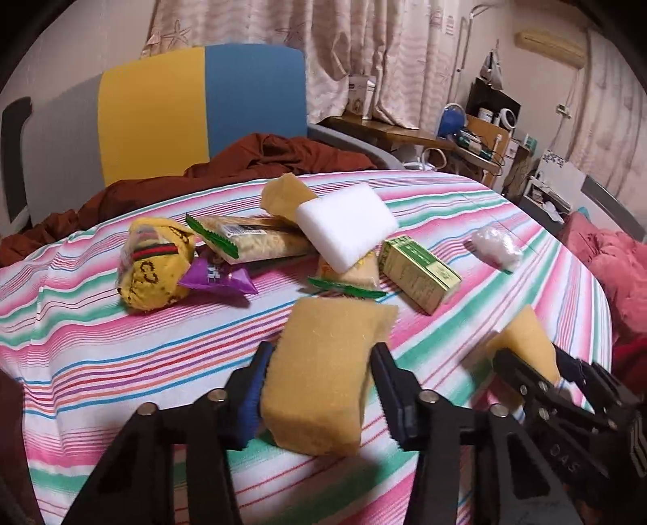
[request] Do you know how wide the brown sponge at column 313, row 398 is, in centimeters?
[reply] approx. 4.4 centimeters
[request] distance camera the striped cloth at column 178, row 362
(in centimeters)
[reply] approx. 13.3 centimeters
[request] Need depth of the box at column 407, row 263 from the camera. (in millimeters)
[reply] approx. 195 millimeters
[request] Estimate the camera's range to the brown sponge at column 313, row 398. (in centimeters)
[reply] approx. 9.3 centimeters
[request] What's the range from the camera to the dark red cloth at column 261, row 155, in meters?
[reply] approx. 0.464 meters
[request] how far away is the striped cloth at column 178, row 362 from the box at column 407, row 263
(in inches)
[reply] approx. 7.3 inches
